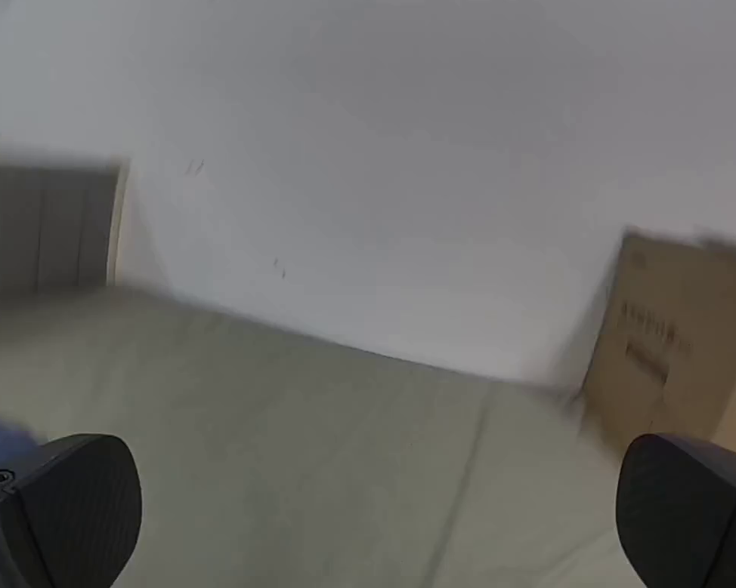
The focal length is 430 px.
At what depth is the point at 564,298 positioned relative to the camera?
3.550ft

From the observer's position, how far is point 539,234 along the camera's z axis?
106.2cm

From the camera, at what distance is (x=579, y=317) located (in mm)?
1083

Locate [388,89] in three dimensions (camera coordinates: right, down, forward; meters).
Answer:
(0.053, -0.548, 1.062)

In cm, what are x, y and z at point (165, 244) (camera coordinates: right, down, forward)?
(-65.1, -14.7, 127.9)

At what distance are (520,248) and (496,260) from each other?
0.070 meters

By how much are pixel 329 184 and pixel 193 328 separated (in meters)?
0.576

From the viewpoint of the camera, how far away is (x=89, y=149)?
1282 mm

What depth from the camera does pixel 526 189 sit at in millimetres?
1045

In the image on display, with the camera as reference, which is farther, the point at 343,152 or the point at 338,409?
the point at 343,152

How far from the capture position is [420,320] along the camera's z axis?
3.820 ft

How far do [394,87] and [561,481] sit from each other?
1008mm

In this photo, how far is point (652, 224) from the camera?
990mm

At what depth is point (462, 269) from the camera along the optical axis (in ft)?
3.671

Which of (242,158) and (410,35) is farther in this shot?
(242,158)

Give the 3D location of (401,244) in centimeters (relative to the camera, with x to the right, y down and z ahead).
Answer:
(9.0, -13.2, 113.7)

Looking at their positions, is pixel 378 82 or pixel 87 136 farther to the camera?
pixel 87 136

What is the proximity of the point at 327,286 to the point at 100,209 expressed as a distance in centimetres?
72.0

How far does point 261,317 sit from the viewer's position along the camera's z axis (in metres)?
1.256

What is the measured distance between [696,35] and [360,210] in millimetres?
1132

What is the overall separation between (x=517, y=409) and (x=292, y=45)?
1152 millimetres
